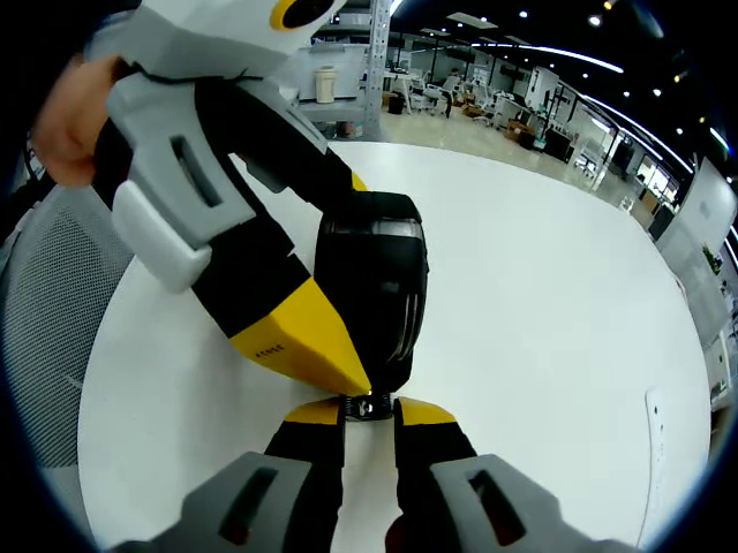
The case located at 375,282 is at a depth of 8 cm.
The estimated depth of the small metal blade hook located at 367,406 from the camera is 11 cm.
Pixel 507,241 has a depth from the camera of 23 cm.
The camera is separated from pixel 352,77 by 71 cm.
